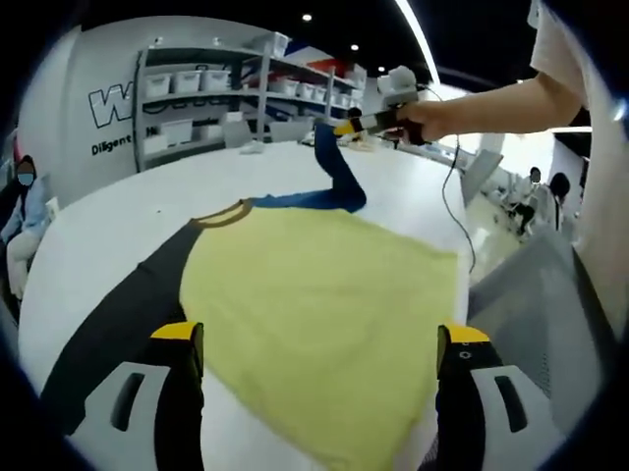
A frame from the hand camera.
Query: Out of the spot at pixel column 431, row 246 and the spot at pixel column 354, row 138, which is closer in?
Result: The spot at pixel column 431, row 246 is closer to the camera.
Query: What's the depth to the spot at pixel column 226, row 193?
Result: 476 mm.
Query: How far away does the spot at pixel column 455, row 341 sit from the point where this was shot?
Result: Its depth is about 77 mm.
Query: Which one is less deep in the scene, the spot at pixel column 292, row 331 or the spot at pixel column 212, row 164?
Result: The spot at pixel column 292, row 331, it seems.
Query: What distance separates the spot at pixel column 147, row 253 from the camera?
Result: Close to 255 mm.
